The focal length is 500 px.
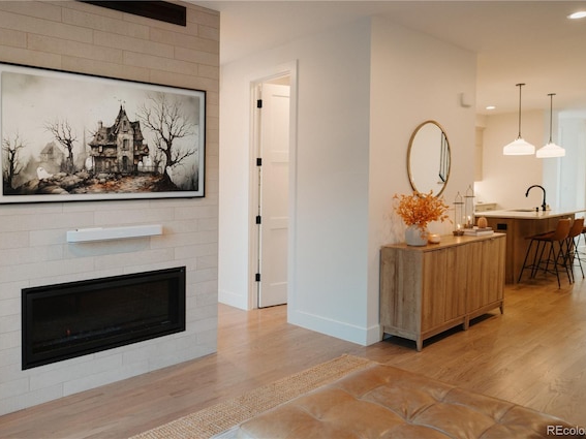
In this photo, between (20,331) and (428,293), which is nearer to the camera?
(20,331)

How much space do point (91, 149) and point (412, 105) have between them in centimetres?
276

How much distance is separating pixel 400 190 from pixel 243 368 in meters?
2.03

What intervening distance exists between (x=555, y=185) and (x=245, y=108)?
7448 mm

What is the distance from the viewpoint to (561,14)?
4043mm

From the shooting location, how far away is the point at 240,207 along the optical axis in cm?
530

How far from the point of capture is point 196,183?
12.1 feet

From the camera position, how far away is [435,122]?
4.75m

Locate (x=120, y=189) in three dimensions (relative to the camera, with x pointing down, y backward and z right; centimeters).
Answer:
(-20, -328, -114)

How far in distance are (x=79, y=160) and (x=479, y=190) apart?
8.54 m

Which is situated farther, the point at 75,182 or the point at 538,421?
the point at 75,182

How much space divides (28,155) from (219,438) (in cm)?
193

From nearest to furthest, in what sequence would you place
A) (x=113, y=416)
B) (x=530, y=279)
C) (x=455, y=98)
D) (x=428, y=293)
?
(x=113, y=416)
(x=428, y=293)
(x=455, y=98)
(x=530, y=279)

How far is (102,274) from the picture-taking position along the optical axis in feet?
10.7

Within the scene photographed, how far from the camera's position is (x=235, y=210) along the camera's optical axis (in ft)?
17.6

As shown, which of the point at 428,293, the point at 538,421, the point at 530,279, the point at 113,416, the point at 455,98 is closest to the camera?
the point at 538,421

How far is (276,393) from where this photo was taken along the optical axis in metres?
3.15

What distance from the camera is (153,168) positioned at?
3.45m

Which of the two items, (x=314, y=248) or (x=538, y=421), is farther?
(x=314, y=248)

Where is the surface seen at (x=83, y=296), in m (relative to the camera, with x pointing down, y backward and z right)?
(0.50, -3.18, -1.35)

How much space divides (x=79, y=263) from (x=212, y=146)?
130 cm

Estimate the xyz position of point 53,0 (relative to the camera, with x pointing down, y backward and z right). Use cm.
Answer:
(-129, -292, -141)

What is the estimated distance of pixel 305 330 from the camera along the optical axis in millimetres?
4554
